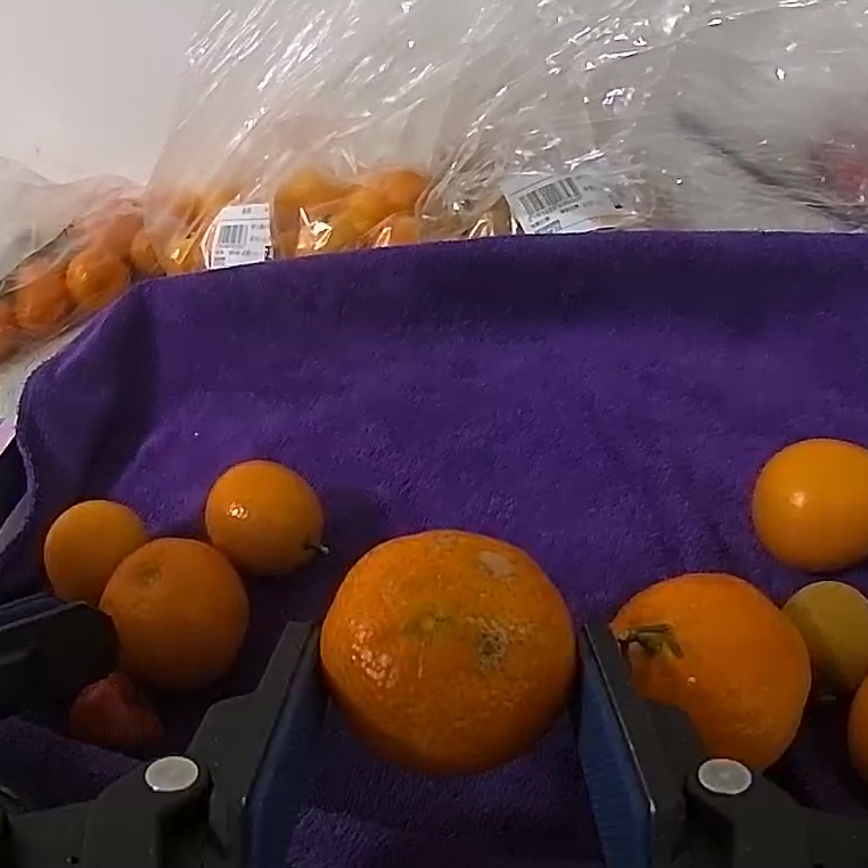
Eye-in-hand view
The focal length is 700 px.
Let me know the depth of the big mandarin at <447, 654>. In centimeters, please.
10.0
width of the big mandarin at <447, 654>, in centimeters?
4.1
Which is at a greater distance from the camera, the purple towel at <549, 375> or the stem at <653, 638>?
purple towel
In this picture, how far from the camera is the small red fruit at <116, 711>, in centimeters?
15.1
